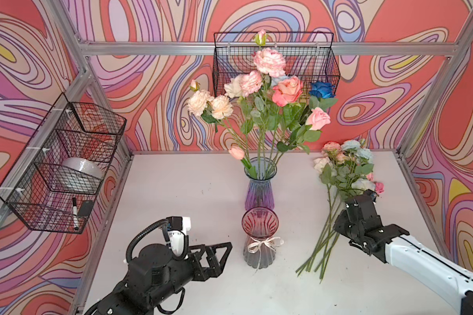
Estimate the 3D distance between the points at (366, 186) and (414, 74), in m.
0.43
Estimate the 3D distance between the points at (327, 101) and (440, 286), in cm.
51.9
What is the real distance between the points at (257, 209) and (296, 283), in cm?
27.2
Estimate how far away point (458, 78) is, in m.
0.96
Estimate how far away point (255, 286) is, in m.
0.87
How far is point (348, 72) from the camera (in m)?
1.02
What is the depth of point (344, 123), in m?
1.19
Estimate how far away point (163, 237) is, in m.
0.59
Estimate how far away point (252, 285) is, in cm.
87.1
